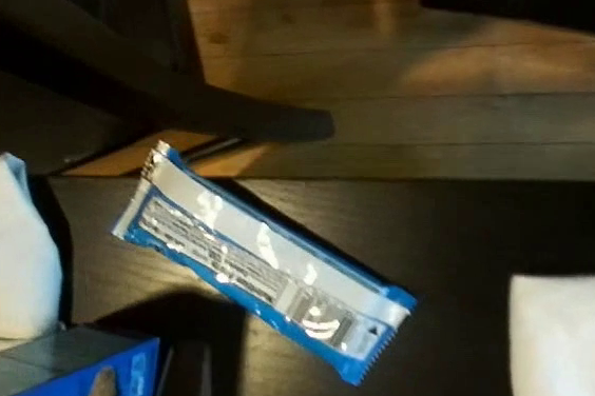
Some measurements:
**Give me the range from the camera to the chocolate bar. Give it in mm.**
about 362 millimeters

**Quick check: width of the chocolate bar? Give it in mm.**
about 47 millimeters

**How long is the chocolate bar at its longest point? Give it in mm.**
about 143 millimeters

